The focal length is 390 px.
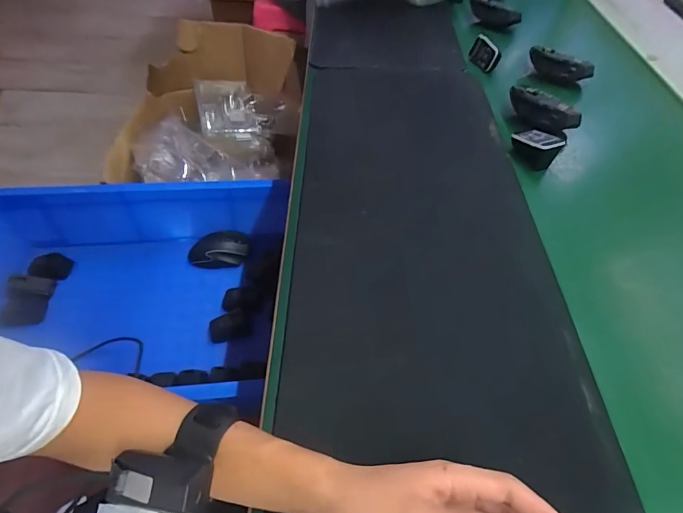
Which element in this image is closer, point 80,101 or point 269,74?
point 269,74

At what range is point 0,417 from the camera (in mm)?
249

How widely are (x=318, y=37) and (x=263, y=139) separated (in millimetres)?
350

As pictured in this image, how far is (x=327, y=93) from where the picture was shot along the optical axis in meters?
0.688

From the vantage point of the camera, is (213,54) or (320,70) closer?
(320,70)

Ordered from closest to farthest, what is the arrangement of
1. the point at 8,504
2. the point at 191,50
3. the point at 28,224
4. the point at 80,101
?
1. the point at 8,504
2. the point at 28,224
3. the point at 191,50
4. the point at 80,101

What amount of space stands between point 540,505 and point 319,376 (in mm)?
234

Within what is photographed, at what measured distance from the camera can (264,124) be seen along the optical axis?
1.063 meters

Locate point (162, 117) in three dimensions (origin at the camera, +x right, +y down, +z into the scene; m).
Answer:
(-0.494, -0.384, 1.085)

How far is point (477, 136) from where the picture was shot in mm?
581

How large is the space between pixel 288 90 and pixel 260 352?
0.733 metres

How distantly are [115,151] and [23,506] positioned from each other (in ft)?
2.933

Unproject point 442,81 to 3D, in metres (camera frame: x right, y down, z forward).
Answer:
(0.173, -0.300, 0.673)

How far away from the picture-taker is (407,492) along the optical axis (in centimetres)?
25.1

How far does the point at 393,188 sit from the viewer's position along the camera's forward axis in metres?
0.541

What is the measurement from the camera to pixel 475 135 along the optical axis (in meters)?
0.583

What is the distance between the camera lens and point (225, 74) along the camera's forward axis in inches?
46.83

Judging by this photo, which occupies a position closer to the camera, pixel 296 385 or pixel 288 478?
pixel 288 478

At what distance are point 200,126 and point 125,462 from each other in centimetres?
99.1

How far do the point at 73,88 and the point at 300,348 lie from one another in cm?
209.6

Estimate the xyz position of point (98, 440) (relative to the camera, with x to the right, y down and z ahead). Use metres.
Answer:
(-0.188, 0.143, 0.305)

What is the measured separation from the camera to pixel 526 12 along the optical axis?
3.479 ft

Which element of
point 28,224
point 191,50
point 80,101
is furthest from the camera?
point 80,101
